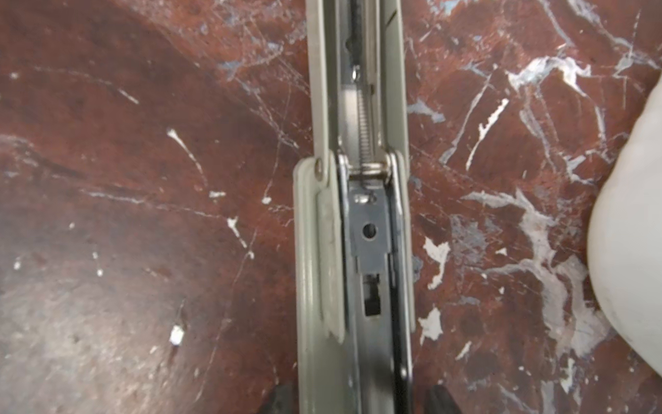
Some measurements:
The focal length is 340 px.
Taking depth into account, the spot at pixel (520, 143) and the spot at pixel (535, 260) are 0.04 m apart.
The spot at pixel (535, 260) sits 0.13 m from the camera.
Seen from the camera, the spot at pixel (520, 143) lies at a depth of 0.13 m.
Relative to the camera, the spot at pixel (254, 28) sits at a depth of 0.11 m.
